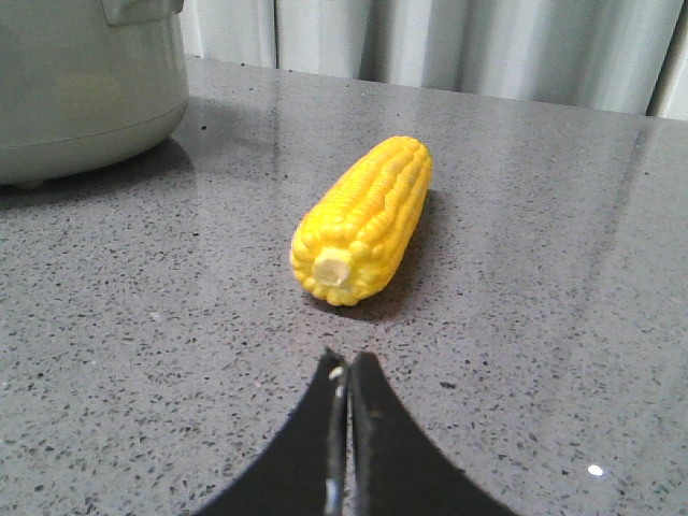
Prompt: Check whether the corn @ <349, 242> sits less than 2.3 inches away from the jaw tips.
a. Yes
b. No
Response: b

